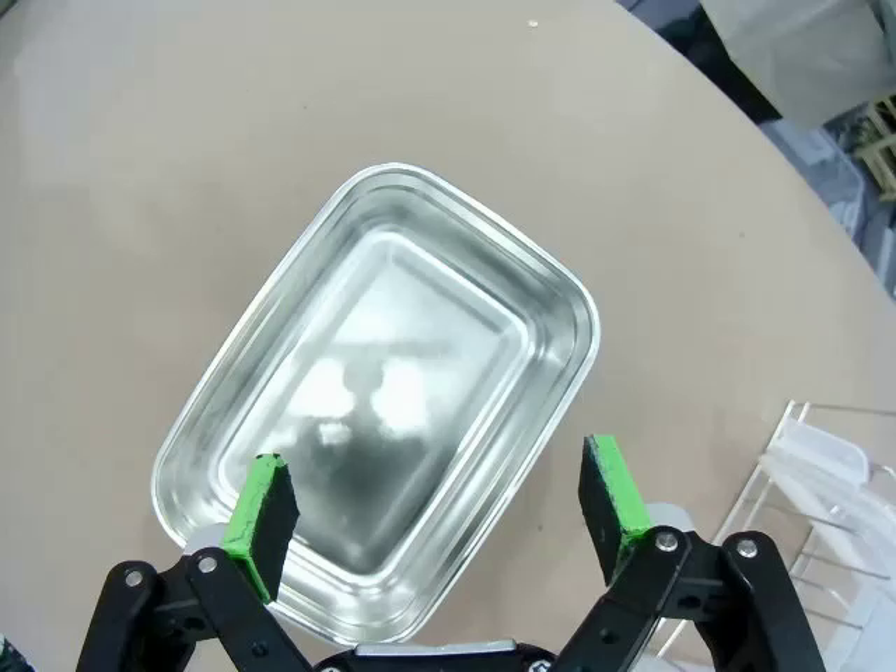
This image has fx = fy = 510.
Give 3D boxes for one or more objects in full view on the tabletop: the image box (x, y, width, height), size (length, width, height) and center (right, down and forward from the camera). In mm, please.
1. silver metal tray: [151, 164, 448, 480]; [217, 148, 42]; [-40, 37, 226] mm

